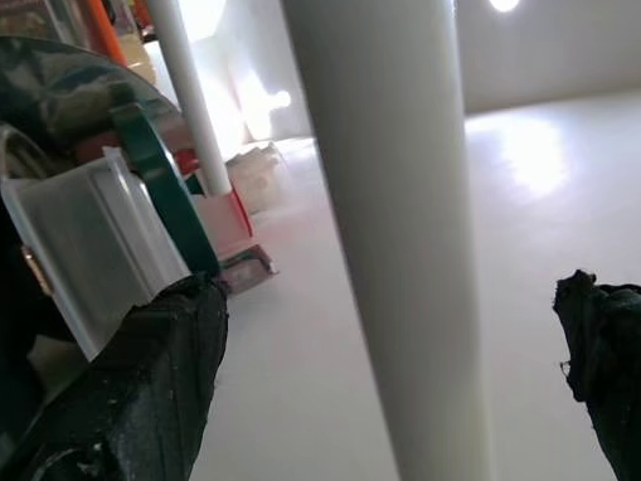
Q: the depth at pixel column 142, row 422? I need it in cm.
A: approximately 6.6 cm
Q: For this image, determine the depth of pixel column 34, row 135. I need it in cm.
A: approximately 87.9 cm
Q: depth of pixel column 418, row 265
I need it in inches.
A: approximately 3.8 in
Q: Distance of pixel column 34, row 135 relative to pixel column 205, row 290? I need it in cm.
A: approximately 92.5 cm
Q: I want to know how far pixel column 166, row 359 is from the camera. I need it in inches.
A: approximately 2.9 in
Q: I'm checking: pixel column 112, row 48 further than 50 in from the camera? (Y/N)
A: N
